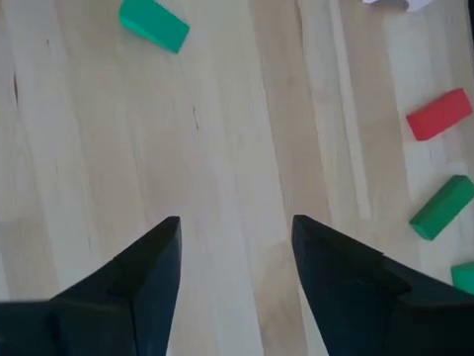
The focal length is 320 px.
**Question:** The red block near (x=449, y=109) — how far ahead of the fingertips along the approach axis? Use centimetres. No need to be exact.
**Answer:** 24 cm.

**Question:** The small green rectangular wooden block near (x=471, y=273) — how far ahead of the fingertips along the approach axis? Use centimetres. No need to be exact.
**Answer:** 19 cm.

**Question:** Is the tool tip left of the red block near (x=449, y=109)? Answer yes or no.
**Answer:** Yes.

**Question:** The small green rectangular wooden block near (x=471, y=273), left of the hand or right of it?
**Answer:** Right.

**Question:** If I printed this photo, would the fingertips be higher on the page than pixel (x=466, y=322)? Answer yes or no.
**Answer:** Yes.

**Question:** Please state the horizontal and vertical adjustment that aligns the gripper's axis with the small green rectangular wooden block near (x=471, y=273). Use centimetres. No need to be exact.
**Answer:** 28 cm to the right, then 16 cm down.

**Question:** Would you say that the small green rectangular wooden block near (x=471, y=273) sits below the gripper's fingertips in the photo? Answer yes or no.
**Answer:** Yes.

